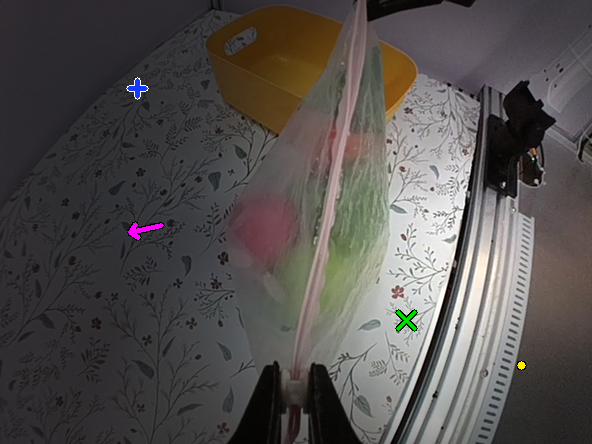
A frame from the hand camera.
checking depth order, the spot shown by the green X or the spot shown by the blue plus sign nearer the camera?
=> The spot shown by the green X
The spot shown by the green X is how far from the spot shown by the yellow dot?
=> 0.202 metres
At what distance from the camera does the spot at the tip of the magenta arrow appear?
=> 0.405 metres
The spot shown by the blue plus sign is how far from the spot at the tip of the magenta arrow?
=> 0.321 metres
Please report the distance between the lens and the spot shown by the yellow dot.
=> 0.334 metres
